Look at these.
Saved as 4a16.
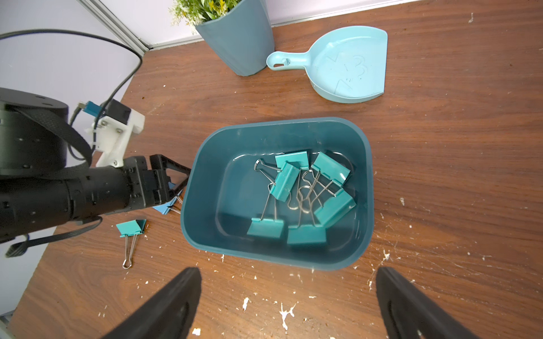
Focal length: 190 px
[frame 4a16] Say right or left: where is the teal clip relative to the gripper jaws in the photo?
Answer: left
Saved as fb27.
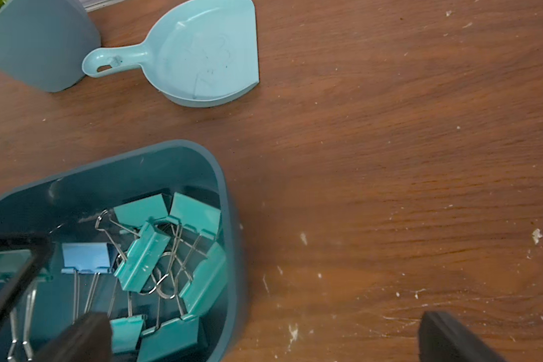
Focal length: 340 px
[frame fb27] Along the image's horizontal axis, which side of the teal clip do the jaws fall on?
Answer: right
